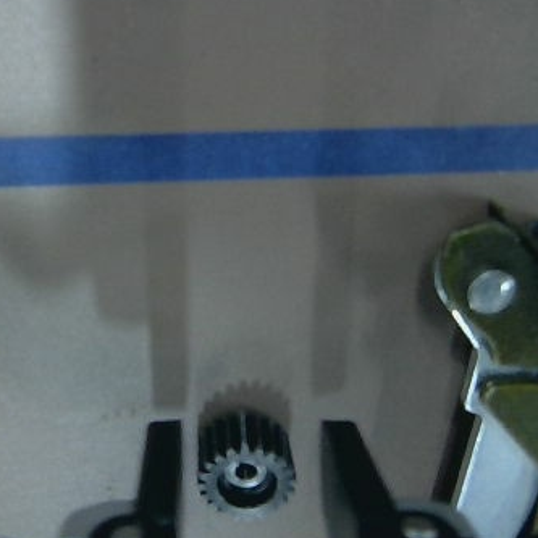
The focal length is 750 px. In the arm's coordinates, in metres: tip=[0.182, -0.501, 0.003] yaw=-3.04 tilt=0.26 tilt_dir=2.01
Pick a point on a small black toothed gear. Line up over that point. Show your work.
Small black toothed gear: pixel (244, 477)
Where the gripper would land: (248, 455)
Error right in the picture ≈ 0.000 m
Error up in the picture ≈ -0.009 m
Picture right, in the arm's axes = (cos(yaw), sin(yaw)) = (cos(-3.04), sin(-3.04)) = (-0.995, -0.101)
Picture up, in the arm's axes = (-sin(yaw), cos(yaw)) = (0.101, -0.995)
Move = error right · picture right + error up · picture up = 0.000 · (-0.995, -0.101) + (-0.009) · (0.101, -0.995) = (-0.001, 0.009) m
Goal = tip + move = (0.182, -0.501) + (-0.001, 0.009) = (0.181, -0.492) m
Length of the move = √((-0.001)² + 0.009²) = 0.009 m
Lined up before moving (within 0.02 m)? 0.009 < 0.02, so yes
